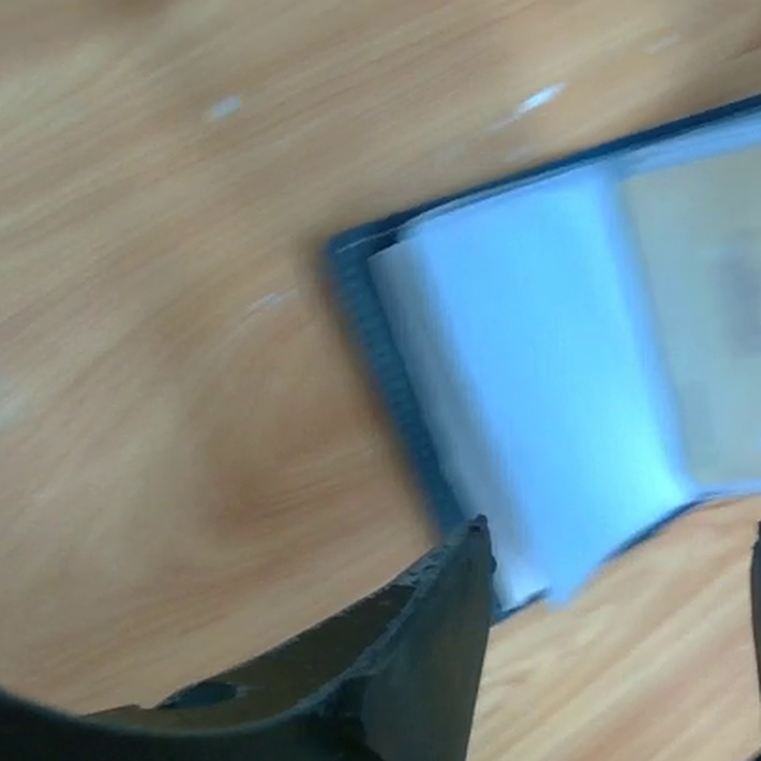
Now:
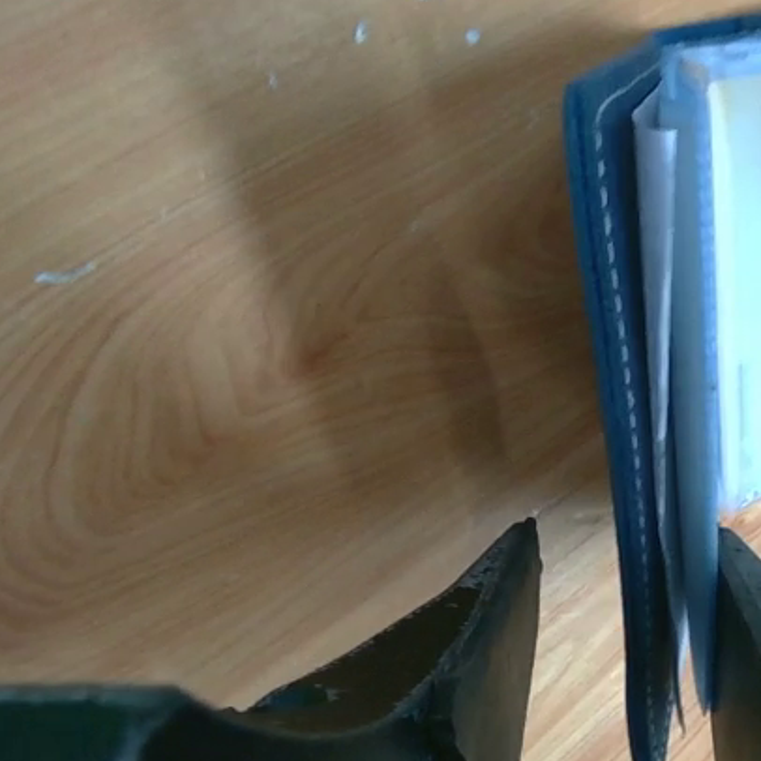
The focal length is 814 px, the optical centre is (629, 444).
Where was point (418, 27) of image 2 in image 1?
[477, 157]
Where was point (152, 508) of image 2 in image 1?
[307, 463]
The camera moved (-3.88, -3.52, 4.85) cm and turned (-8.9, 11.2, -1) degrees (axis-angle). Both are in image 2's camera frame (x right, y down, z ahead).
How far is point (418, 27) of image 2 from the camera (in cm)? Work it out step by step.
Same point in image 1: (477, 157)
Lens distortion: small
Without the rotation = (477, 157) rotated by (8.9, -11.2, 1) degrees = (292, -23)
Disparity in x = 292 - 418 = -126 px
Pixels from centre = 292 - 629 = -337 px
Depth = (focal length × move right - pixels from centre × move ahead) / disparity = (814 × (-3.88) - (-337) × 4.85) / (-126) = (-3158.32 - (-1634.45)) / (-126) = -1523.87 / (-126) = 12.1 cm
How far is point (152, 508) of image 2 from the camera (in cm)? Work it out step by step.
Same point in image 1: (307, 463)
Lens distortion: small
Without the rotation = (307, 463) rotated by (8.9, -11.2, 1) degrees = (101, 323)
Disparity in y = 323 - 508 = -185 px
Pixels from centre = 323 - 444 = -121 px
Depth = (focal length × move down - pixels from centre × move ahead) / disparity = (814 × (-3.52) - (-121) × 4.85) / (-185) = (-2865.28 - (-586.85)) / (-185) = -2278.43 / (-185) = 12.3 cm
